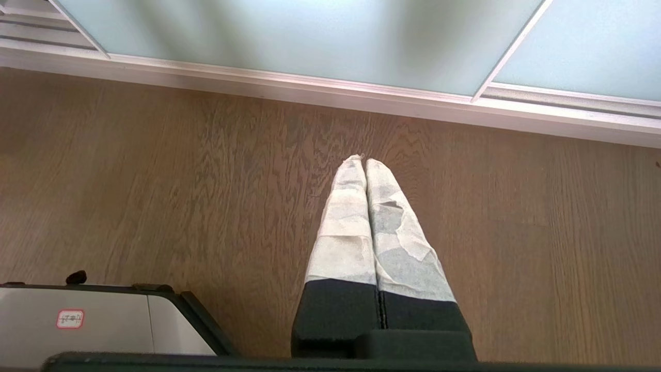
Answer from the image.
### Can you measure the point at (56,338) to the wood floor at pixel (155,181) (cm)?
distance from the point at (56,338) to the wood floor at pixel (155,181) is roughly 38.6cm

### Let me know the depth of the wood floor at pixel (155,181). Answer in cm.
Relative to the camera, the wood floor at pixel (155,181) sits at a depth of 74.3cm.

### depth from camera for the point at (293,135)
Answer in cm.
The camera sees the point at (293,135) at a depth of 77.5cm.

### Which is the more faraway one, the point at (519,81) or the point at (56,338)?
Between the point at (519,81) and the point at (56,338), the greater distance from the camera belongs to the point at (519,81).

### What depth does the camera see the point at (478,203) at (cm)?
The distance from the camera to the point at (478,203) is 73.4cm.

